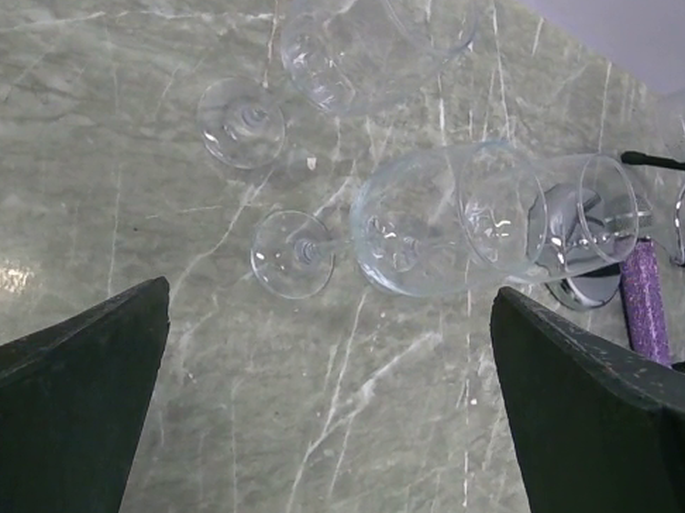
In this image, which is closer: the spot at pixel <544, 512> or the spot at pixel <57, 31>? spot at pixel <544, 512>
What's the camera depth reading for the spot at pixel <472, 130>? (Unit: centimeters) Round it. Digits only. 55
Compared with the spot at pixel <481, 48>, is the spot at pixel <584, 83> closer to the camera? no
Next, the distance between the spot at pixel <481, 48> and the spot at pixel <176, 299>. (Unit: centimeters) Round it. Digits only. 42
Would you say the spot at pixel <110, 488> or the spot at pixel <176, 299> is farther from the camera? spot at pixel <176, 299>
